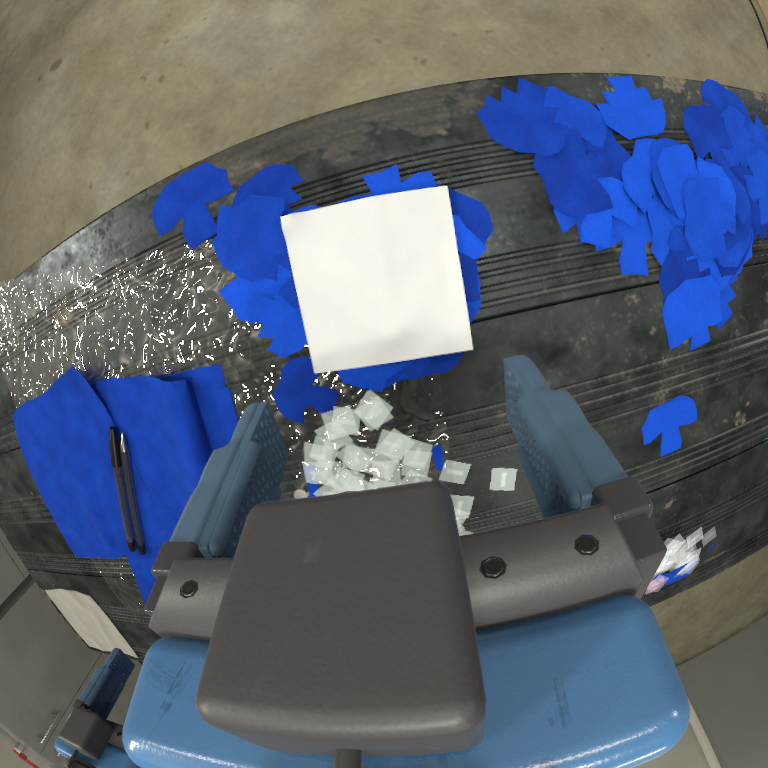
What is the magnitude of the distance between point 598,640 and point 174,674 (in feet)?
0.23

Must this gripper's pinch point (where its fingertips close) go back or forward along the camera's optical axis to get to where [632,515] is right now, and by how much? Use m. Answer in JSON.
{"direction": "back", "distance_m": 0.086}

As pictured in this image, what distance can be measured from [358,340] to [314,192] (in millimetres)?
105

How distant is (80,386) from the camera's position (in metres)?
0.28

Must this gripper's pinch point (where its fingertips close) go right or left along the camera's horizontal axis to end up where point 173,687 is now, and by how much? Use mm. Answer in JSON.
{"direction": "left", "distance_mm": 39}

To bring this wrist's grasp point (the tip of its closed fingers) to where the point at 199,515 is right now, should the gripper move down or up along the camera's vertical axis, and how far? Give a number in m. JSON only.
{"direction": "down", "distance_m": 0.028}

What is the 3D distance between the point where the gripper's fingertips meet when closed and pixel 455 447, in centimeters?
14.6

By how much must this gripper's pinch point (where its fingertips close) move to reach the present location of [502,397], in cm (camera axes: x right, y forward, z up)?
(8.3, 11.6, 0.0)

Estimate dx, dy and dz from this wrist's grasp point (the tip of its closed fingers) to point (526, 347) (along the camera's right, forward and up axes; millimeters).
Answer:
(98, 105, 36)

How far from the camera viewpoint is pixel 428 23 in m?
0.64

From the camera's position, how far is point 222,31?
0.65 meters

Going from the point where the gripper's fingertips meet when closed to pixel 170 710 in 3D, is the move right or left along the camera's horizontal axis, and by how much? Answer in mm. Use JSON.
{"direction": "left", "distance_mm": 38}

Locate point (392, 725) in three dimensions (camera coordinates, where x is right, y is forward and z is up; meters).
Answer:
(0.001, 0.027, -0.032)

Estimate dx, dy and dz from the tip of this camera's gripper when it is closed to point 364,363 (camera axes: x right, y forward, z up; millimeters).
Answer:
(-15, 107, 24)

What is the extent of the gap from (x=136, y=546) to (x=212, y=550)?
0.35 metres

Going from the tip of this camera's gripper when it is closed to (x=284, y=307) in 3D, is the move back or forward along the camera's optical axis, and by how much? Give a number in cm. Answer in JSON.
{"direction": "forward", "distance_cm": 10.1}

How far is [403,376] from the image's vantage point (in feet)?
0.89

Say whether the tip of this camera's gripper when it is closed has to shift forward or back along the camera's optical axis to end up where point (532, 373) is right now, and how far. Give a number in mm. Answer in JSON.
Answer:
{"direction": "back", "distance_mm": 27}

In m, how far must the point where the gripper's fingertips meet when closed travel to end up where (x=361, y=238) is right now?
0.13

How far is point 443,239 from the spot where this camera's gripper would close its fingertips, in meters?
0.14
